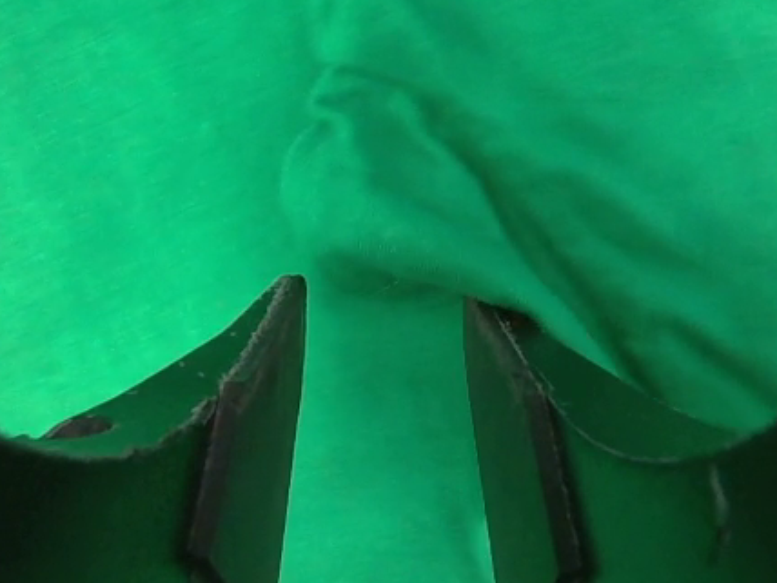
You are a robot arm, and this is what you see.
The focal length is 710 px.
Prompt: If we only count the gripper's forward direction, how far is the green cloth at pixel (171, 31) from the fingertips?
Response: 4.1 centimeters.

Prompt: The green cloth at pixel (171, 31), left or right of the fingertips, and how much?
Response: Left 4.3 centimeters.

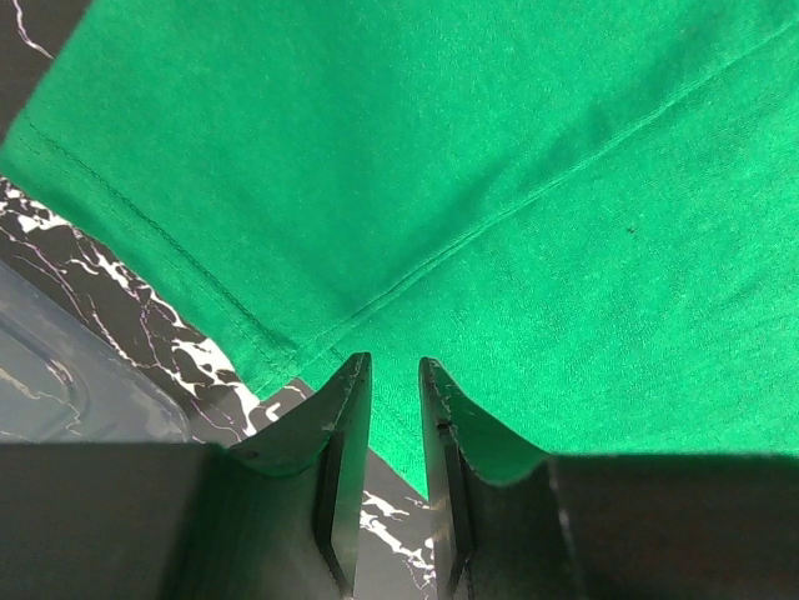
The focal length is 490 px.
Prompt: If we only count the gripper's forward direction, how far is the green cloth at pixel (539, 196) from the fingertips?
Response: 3.6 centimeters.

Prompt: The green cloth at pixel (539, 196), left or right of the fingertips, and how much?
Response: Right 4.3 centimeters.

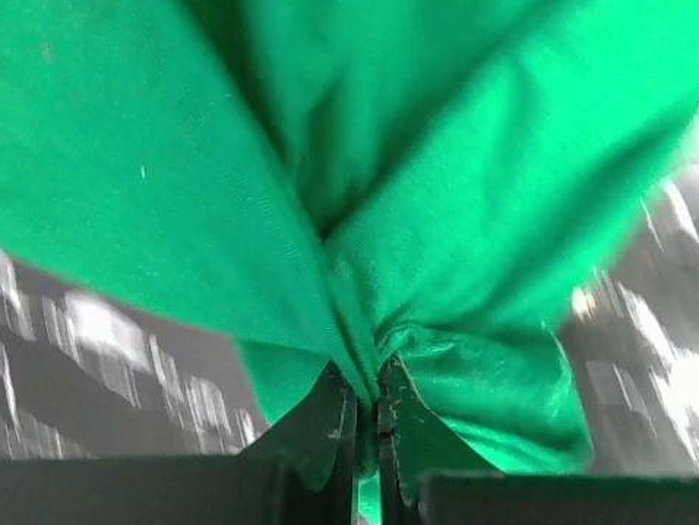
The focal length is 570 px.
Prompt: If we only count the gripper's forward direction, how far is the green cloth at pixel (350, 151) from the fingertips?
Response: 4.1 centimeters.

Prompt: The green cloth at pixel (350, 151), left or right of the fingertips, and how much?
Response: Left 0.6 centimeters.

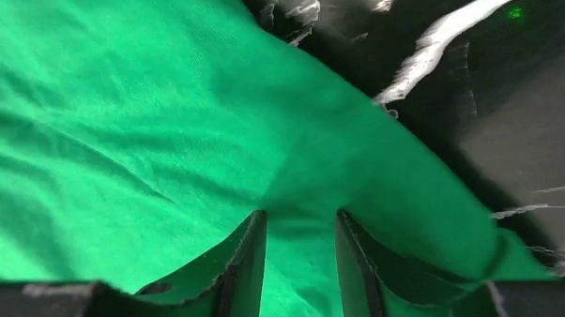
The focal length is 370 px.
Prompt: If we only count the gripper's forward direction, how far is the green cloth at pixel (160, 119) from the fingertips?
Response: 3.0 centimeters.

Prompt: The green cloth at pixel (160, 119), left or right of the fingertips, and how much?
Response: Left 5.6 centimeters.

